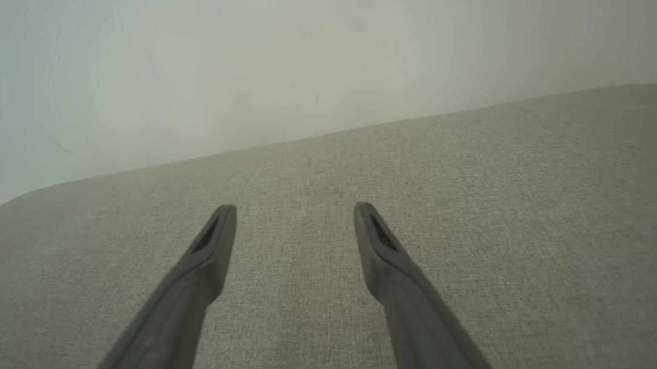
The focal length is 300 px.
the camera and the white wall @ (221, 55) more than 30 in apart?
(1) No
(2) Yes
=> 1
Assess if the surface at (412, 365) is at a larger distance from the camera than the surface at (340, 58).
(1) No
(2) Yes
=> 1
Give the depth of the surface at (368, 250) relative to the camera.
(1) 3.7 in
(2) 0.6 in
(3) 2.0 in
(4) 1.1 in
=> 1
